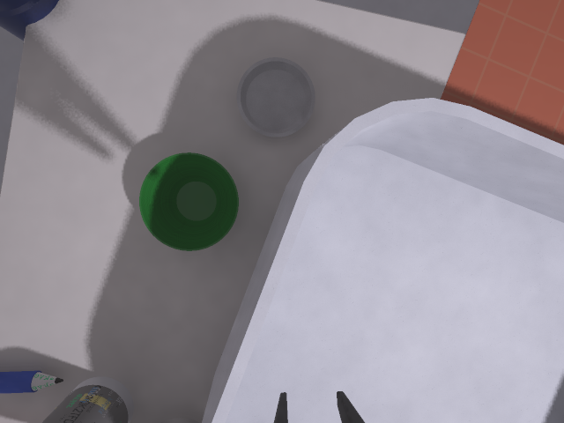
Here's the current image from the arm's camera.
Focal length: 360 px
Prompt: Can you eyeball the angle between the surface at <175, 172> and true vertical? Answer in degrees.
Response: 34

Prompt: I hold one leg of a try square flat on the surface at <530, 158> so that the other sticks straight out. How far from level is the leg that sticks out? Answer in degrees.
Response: 0

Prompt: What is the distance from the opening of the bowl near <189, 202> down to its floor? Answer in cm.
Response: 3.3

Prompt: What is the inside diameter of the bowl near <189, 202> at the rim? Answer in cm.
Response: 8.0

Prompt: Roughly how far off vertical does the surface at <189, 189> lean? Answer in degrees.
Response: 90

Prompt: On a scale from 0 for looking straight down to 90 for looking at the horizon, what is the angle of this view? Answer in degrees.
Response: 4

